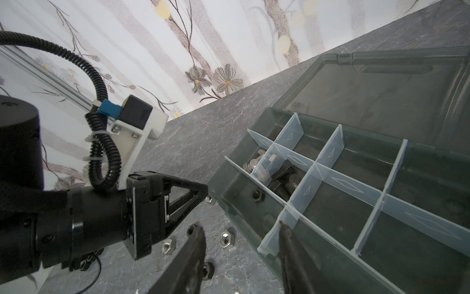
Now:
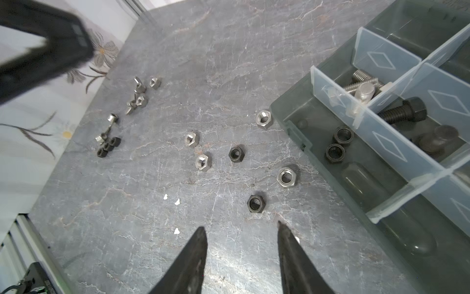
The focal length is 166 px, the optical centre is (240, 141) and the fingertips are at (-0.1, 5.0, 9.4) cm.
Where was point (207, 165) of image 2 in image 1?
[171, 247]
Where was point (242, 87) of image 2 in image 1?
[198, 176]
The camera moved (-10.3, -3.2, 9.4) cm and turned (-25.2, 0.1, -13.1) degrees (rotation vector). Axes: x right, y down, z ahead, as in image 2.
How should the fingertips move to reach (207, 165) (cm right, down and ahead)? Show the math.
In image 1: (171, 247)
Lens distortion: small
Corrected for the turn = (171, 247) rotated by (25.2, -0.1, 13.1) degrees = (168, 148)
Disparity in x = 168 - 207 = -39 px
Pixels from centre = 168 - 240 = -72 px
Depth = (focal length * move right - pixels from centre * move ahead) / disparity = (166 * (-10.3) - (-72) * 9.4) / (-39) = (-1709.8 - (-676.8)) / (-39) = -1033 / (-39) = 26.5 cm
Right of the camera ~ -5.4 cm
Down from the camera ~ 3.6 cm
From the fingertips = (right, down, depth) - fingertips = (-5.4, 3.6, 26.5) - (-0.1, 5.0, 9.4) = (-5.3, -1.4, 17.1) cm
Is that point where the fingertips would close? no
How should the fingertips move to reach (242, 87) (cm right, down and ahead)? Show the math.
In image 1: (198, 176)
Lens distortion: small
Corrected for the turn = (198, 176) rotated by (25.2, -0.1, 13.1) degrees = (199, 92)
Disparity in x = 199 - 242 = -43 px
Pixels from centre = 199 - 240 = -41 px
Depth = (focal length * move right - pixels from centre * move ahead) / disparity = (166 * (-10.3) - (-41) * 9.4) / (-43) = (-1709.8 - (-385.4)) / (-43) = -1324.4 / (-43) = 30.8 cm
Right of the camera ~ 0.3 cm
Down from the camera ~ -9.4 cm
From the fingertips = (right, down, depth) - fingertips = (0.3, -9.4, 30.8) - (-0.1, 5.0, 9.4) = (0.4, -14.4, 21.4) cm
Is that point where the fingertips would close? no
